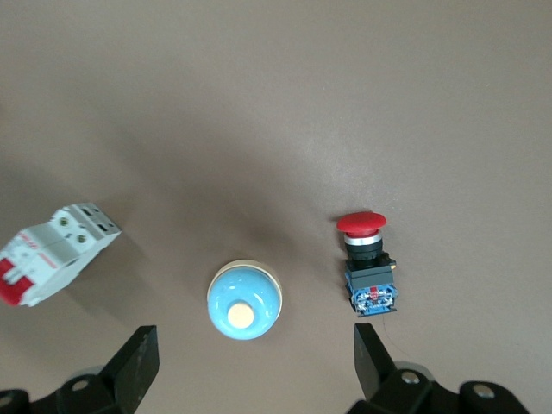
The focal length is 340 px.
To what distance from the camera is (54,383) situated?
0.309 metres

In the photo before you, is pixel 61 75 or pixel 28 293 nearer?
pixel 28 293

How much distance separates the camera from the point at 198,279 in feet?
0.958

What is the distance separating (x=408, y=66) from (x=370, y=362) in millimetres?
231

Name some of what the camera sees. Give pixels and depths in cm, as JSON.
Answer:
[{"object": "bell", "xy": [245, 300], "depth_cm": 25.5}]

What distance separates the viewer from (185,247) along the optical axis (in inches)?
11.34

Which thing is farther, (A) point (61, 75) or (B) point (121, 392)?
(A) point (61, 75)

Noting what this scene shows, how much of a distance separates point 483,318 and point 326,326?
138 millimetres

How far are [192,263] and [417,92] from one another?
23.4cm

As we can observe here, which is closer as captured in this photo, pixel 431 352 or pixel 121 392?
pixel 121 392

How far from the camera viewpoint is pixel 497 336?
0.957ft

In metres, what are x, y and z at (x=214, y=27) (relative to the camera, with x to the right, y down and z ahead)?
(-0.050, -0.143, 0.262)

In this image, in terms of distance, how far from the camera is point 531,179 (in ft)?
0.894

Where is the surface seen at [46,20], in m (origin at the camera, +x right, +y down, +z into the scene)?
(-0.184, -0.149, 0.263)

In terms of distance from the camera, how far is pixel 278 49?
0.863 ft

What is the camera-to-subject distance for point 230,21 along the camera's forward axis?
261mm

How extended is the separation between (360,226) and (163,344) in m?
0.206

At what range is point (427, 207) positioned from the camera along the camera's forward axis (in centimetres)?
27.8
